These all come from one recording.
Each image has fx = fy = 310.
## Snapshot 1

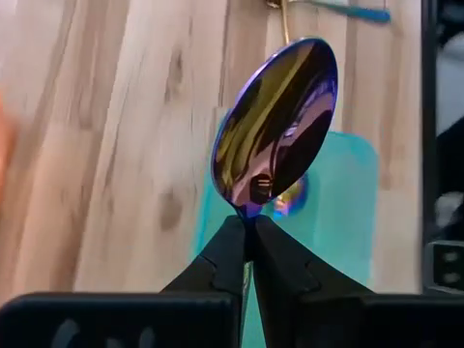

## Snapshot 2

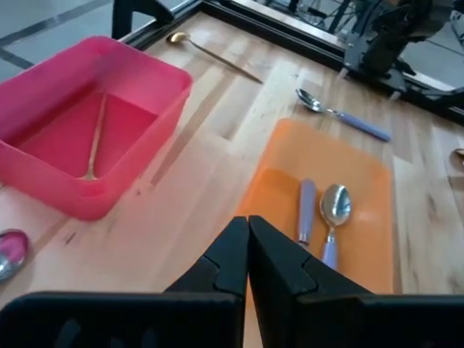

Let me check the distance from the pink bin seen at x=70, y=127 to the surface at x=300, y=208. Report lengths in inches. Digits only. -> 10.2
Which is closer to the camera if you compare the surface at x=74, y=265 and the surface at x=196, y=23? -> surface at x=74, y=265
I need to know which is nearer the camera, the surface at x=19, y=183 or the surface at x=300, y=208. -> surface at x=19, y=183
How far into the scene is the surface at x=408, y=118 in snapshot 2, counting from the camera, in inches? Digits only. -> 22.5
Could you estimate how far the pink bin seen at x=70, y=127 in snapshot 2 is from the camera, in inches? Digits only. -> 12.8
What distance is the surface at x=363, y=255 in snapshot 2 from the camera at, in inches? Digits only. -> 11.6
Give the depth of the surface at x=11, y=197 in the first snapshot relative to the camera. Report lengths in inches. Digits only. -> 9.2
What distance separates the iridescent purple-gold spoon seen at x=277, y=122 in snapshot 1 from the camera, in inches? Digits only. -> 3.9
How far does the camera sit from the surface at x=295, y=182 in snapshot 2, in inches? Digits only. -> 14.7
